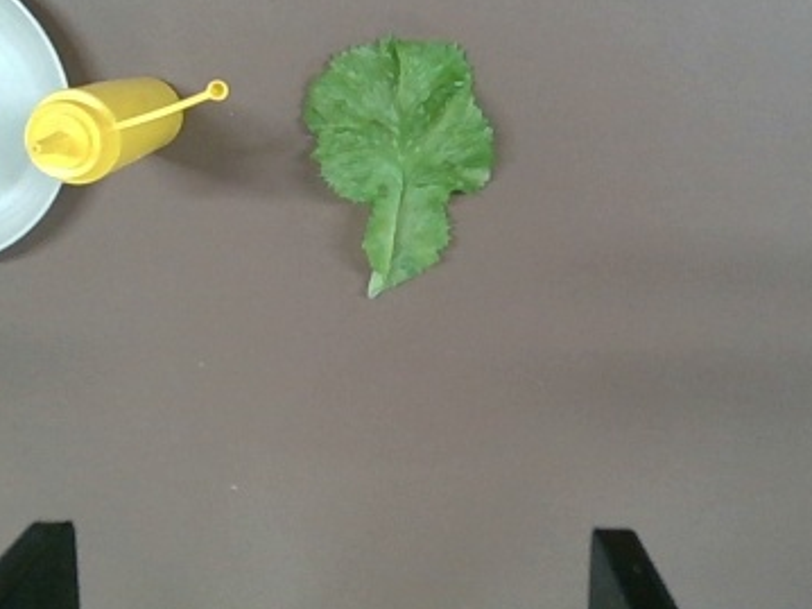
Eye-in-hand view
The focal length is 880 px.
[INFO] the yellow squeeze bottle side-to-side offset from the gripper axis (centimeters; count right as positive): -13.7
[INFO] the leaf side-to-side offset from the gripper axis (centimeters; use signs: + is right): 1.6
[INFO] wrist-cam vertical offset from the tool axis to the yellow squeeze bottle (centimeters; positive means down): -7.7
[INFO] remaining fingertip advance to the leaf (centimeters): 40.6
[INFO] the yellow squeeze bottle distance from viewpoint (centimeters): 42.3
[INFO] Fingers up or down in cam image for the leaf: up
